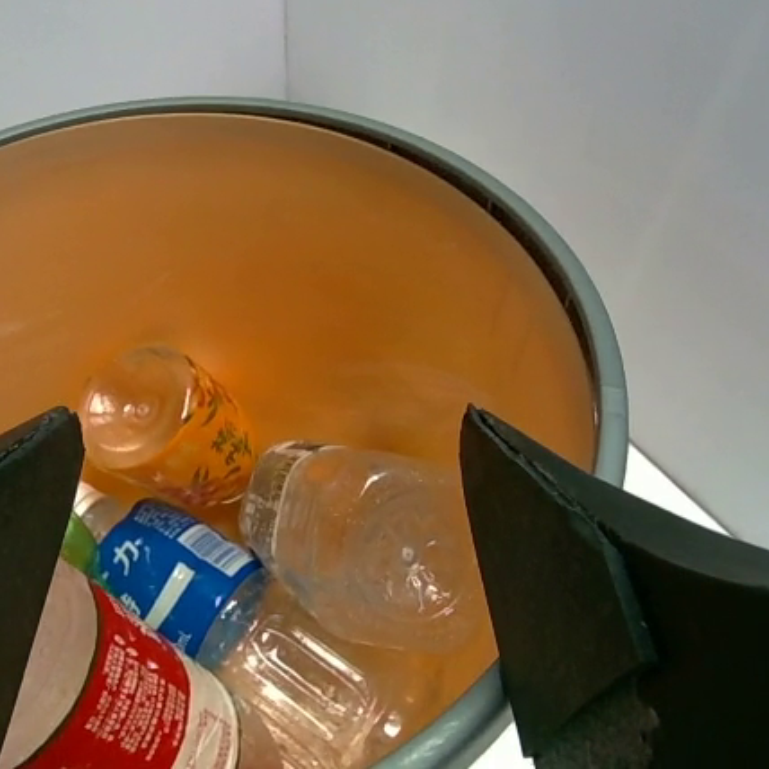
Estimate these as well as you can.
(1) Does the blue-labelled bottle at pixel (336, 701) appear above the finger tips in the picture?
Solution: No.
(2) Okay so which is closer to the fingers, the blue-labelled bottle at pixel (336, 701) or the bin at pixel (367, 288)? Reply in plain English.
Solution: Of the blue-labelled bottle at pixel (336, 701) and the bin, the fingers are closer to the bin.
